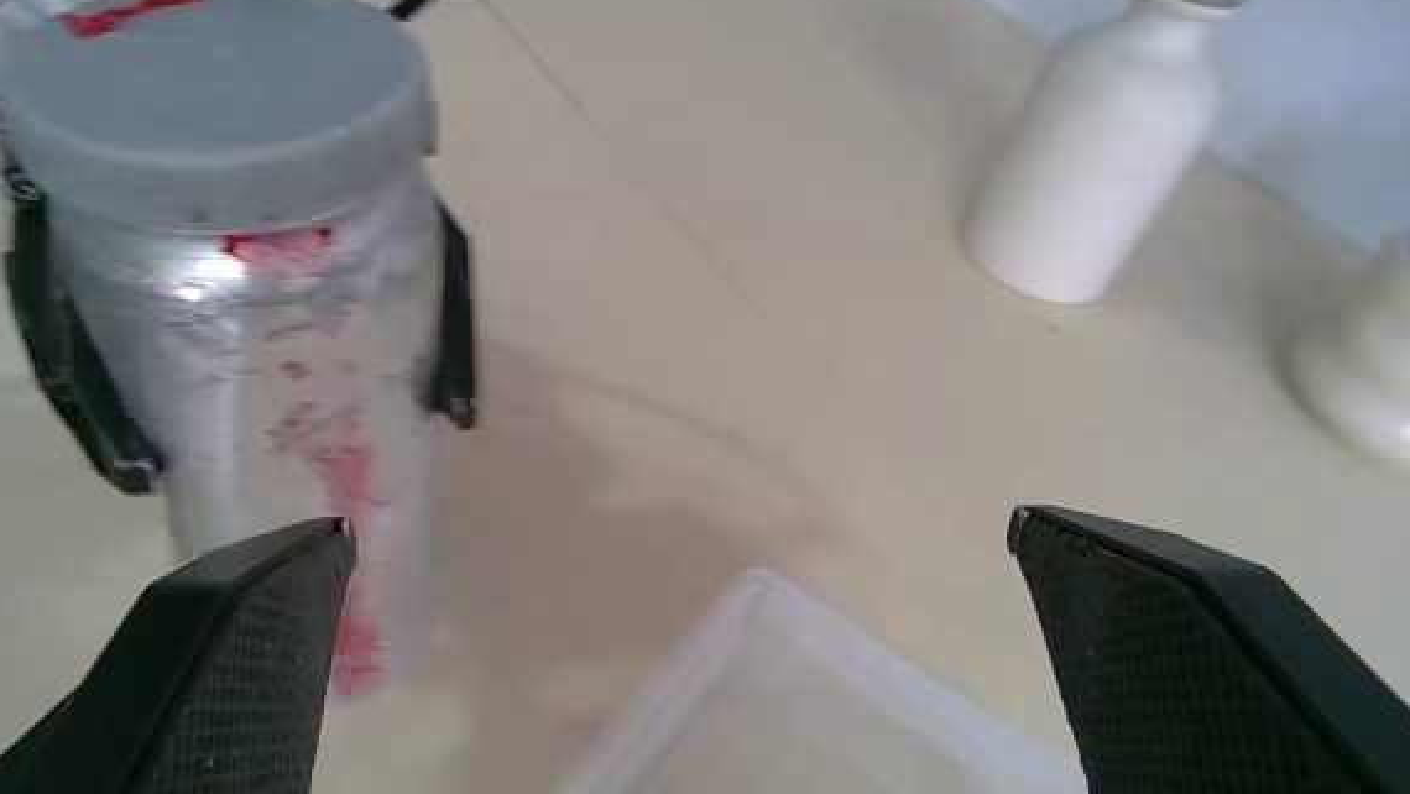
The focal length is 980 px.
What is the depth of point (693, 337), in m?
0.41
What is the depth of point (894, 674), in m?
0.30
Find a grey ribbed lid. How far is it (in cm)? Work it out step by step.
Position in the image: (218, 105)
Edge pixels: (3, 105), (431, 105)
Size in the image = 431 - 3 = 428 px
Actual size ~ 4.8 cm
Depth = focal length * actual size / size in the image = 980 * 4.8 / 428 = 11.0 cm
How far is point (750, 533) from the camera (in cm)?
34.1
